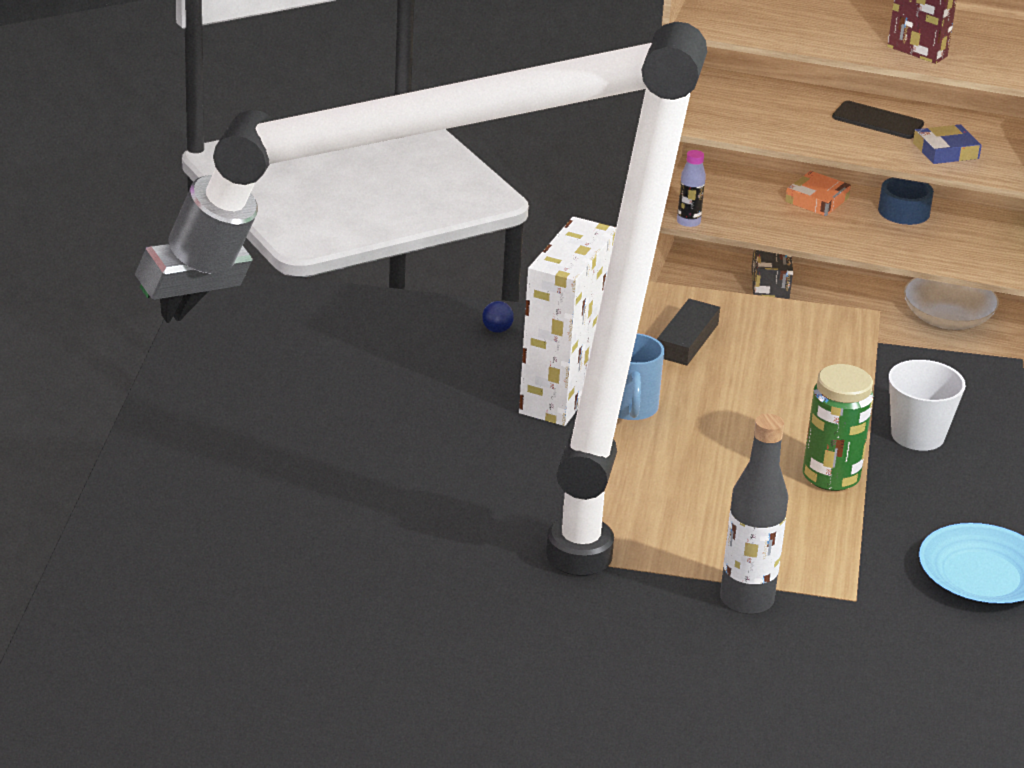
<question>Give me the depth of the block near x=689, y=331. I need it in feet. A rough figure will do.</question>
<answer>10 feet</answer>
<question>What's the camera's distance to the spot at x=626, y=602 in feet? A rough figure will do.</question>
<answer>9 feet</answer>
<question>What's the distance from my viewpoint to the plate near x=976, y=561 in feet? A rough figure will do.</question>
<answer>9 feet</answer>
<question>Tell me the distance from the viewpoint to the box near x=562, y=318. I need it in feet. A rough figure will do.</question>
<answer>10 feet</answer>
<question>Please estimate how far the block near x=689, y=331 lies from the bottle near x=756, y=524. I need it in feet. A rough figure will do.</question>
<answer>2 feet</answer>
<question>Straight-line distance, the box near x=562, y=318 to the plate near x=976, y=561 in feet? A rough figure will do.</question>
<answer>2 feet</answer>
<question>How far into the scene is the bottle near x=756, y=524, counting from the camera in feet? A rough figure will do.</question>
<answer>9 feet</answer>
<question>What's the spatial distance between the spot at x=382, y=743 and the spot at x=626, y=602 in feet? A rough figure will do.</question>
<answer>1 foot</answer>
